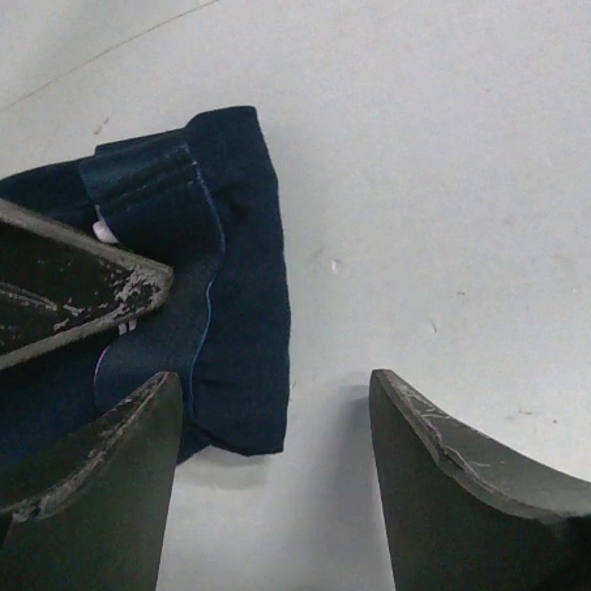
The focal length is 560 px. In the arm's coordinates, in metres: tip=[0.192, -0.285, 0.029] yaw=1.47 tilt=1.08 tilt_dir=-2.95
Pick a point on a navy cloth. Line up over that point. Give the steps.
Navy cloth: pixel (178, 188)
Going straight down, the gripper lands at: (307, 385)
Gap right in the image ≈ -0.025 m
Gap up in the image ≈ 0.055 m
Image right, in the arm's axes = (cos(yaw), sin(yaw)) = (cos(1.47), sin(1.47)) = (0.101, 0.995)
Image up, in the arm's axes = (-sin(yaw), cos(yaw)) = (-0.995, 0.101)
Move = gap right × image right + gap up × image up = -0.025 × (0.101, 0.995) + 0.055 × (-0.995, 0.101) = (-0.057, -0.019) m
Goal = tip + move = (0.192, -0.285) + (-0.057, -0.019) = (0.135, -0.304) m
Length of the move = √((-0.057)² + (-0.019)²) = 0.060 m
Lined up to begin with (within 0.02 m)? 0.060 ≥ 0.02, so no
